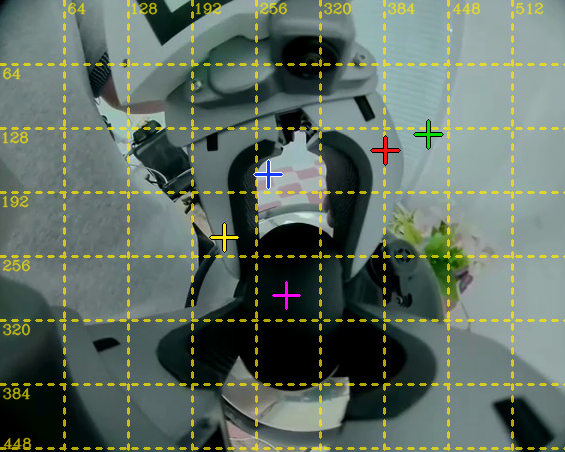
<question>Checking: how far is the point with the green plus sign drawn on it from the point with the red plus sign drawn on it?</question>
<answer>617 mm.</answer>
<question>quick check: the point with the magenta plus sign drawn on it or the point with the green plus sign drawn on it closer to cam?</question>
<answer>The point with the magenta plus sign drawn on it.</answer>
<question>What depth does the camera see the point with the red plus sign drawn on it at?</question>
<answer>64 mm.</answer>
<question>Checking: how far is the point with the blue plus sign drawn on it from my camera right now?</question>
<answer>622 mm.</answer>
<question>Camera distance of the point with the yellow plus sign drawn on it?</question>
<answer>91 mm.</answer>
